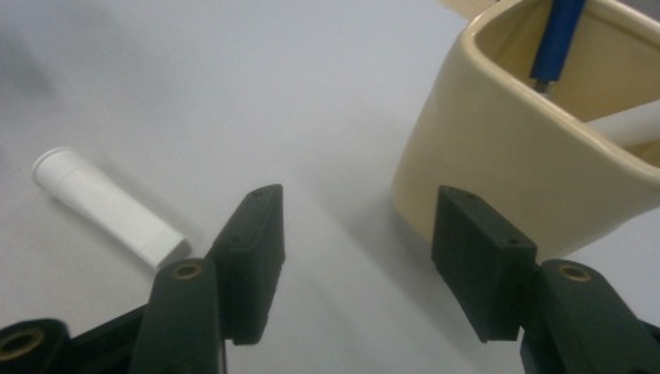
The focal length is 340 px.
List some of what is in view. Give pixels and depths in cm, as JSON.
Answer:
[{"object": "blue pen", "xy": [558, 39], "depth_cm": 13.7}, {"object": "white stick", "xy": [626, 123], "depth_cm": 11.2}]

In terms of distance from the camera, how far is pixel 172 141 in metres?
0.218

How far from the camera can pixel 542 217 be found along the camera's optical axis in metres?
0.120

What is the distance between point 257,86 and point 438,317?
194 mm

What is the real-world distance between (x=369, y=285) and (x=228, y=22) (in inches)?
9.63

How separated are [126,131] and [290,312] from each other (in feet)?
0.516

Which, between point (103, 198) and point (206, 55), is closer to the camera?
point (103, 198)

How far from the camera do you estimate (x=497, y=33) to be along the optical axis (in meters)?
0.137

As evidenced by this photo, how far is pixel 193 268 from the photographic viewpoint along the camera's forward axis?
2.65 inches

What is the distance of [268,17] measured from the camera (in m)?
0.295

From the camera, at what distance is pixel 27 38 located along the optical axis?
0.836 ft

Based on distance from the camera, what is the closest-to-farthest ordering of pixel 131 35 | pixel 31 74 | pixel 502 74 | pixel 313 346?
1. pixel 502 74
2. pixel 313 346
3. pixel 31 74
4. pixel 131 35

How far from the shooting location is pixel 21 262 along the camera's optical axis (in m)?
0.171

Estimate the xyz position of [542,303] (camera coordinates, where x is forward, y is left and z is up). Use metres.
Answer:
(0.064, -0.040, -0.022)

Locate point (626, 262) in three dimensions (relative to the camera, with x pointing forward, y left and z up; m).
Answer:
(0.203, -0.180, -0.046)

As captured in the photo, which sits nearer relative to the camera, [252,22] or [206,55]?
[206,55]

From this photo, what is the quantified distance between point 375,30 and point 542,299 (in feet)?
0.932

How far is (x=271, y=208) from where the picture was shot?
0.090 metres
